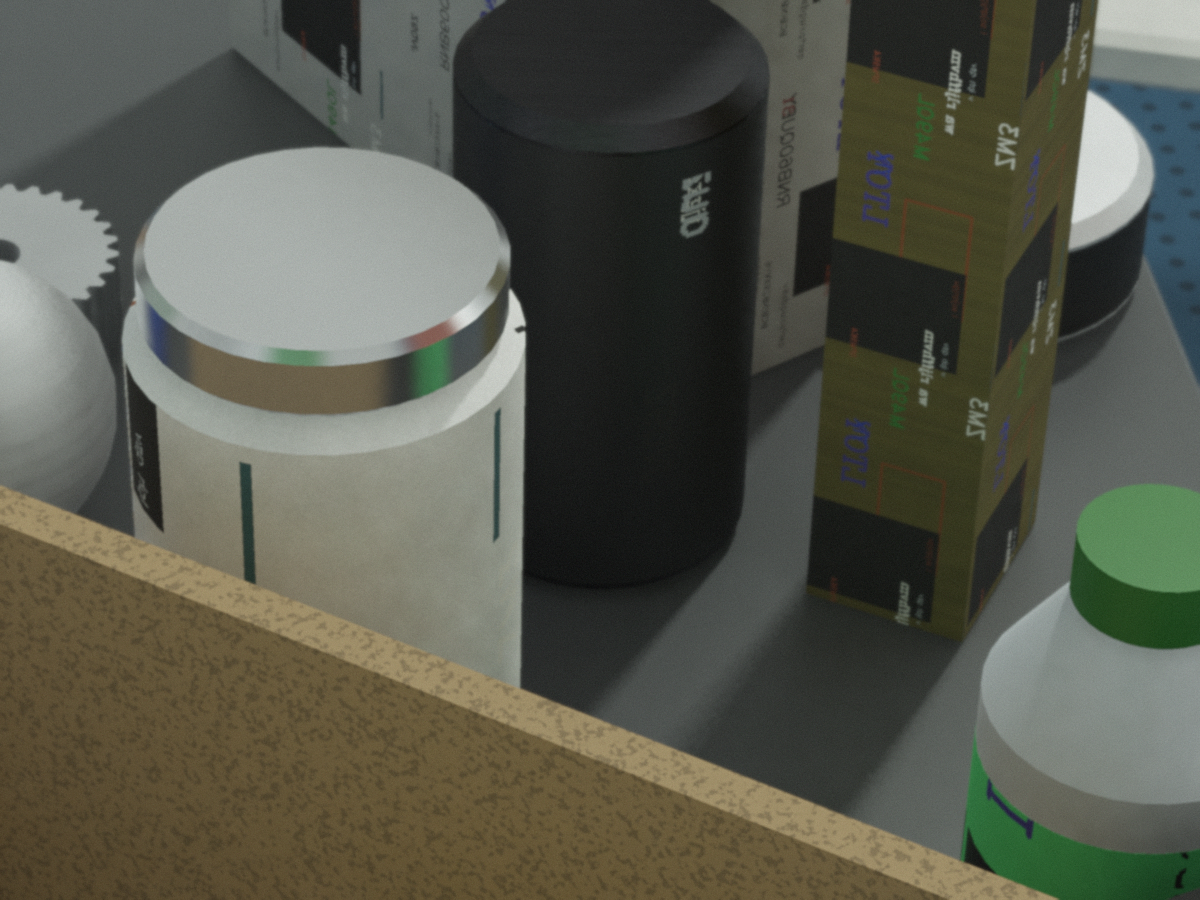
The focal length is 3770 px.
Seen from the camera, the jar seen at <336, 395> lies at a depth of 68.3 centimetres.
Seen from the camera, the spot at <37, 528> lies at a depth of 65.6 centimetres.
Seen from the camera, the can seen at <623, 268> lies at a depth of 77.5 centimetres.
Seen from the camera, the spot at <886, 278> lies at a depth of 77.4 centimetres.
